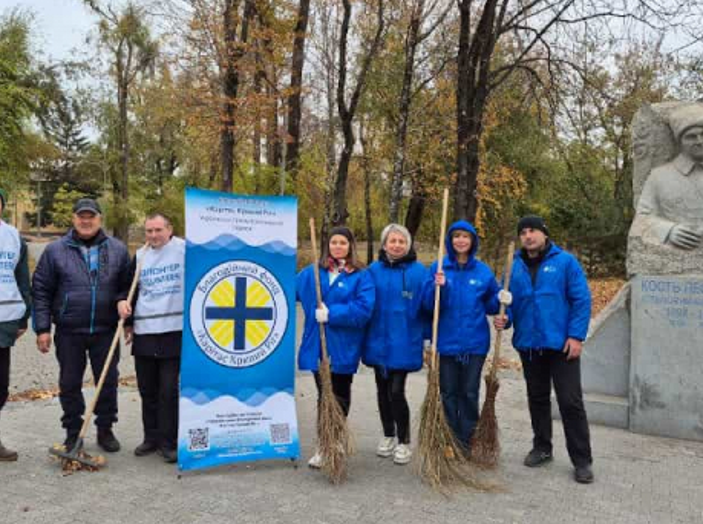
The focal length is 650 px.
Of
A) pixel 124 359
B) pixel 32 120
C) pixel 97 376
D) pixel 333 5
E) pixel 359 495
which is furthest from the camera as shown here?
pixel 32 120

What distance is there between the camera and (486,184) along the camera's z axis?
19.1m

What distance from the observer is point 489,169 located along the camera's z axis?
1946cm

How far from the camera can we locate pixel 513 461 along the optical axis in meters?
4.57

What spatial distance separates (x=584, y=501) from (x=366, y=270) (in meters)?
1.93

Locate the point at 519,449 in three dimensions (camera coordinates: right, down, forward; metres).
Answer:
(1.27, 1.41, 4.87)

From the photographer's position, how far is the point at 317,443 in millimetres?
4230

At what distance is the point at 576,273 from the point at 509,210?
60.5 ft

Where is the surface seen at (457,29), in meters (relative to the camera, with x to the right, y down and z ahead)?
(2.70, -5.92, 16.87)

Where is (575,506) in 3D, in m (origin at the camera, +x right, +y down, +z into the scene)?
(1.30, 1.42, 3.76)

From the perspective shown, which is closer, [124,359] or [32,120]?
[124,359]

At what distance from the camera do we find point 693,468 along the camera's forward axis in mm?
4475

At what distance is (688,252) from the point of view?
17.3ft

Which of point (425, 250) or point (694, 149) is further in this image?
point (425, 250)

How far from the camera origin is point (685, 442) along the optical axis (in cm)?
509

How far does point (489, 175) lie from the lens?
18.9 m

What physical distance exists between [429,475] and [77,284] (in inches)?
103

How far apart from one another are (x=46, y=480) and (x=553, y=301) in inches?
135

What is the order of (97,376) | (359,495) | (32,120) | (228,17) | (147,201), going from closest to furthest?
1. (359,495)
2. (97,376)
3. (228,17)
4. (32,120)
5. (147,201)

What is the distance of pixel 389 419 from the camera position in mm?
4626

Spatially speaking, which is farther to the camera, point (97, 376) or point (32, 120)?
point (32, 120)

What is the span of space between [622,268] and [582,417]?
19969mm

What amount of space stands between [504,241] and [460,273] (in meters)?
19.2
